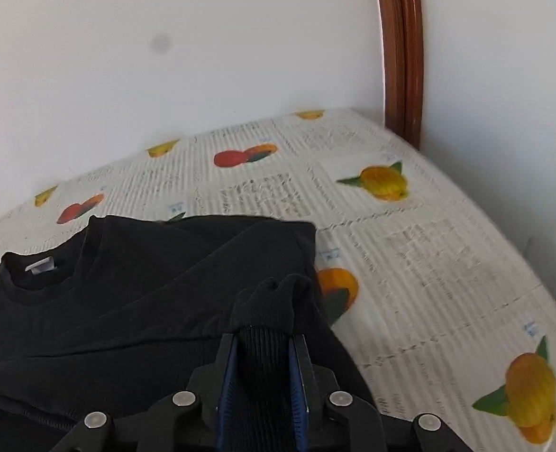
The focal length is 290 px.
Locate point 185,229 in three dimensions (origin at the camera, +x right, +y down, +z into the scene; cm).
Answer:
(-8.0, 0.2, 24.6)

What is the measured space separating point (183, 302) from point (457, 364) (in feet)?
0.612

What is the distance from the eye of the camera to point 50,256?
248 mm

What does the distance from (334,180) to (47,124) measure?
0.467 meters

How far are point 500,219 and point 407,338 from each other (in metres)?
0.311

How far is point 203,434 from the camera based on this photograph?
55 mm

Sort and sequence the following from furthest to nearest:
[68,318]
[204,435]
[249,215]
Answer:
[249,215] → [68,318] → [204,435]

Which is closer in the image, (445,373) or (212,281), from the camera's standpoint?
(445,373)

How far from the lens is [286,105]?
47.2 cm

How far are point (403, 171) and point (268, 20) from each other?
0.309 m

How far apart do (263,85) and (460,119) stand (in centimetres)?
31.7

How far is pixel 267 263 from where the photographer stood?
0.182 metres

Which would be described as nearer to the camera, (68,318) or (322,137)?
(68,318)

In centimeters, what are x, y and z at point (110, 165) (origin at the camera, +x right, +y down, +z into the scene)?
(-27.9, -11.2, 43.1)

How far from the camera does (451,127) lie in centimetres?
39.8

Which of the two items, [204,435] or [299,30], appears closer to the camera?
[204,435]

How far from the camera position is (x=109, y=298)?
194 millimetres

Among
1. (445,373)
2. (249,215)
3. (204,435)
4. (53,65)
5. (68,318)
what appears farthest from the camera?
(53,65)

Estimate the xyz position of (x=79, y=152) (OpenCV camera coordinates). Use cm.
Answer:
(-33.8, -14.1, 41.3)

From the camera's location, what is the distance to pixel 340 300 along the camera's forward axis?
0.633 feet

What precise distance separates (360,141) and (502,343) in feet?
0.968

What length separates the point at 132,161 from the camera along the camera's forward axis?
1.378ft

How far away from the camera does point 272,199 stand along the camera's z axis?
286 mm
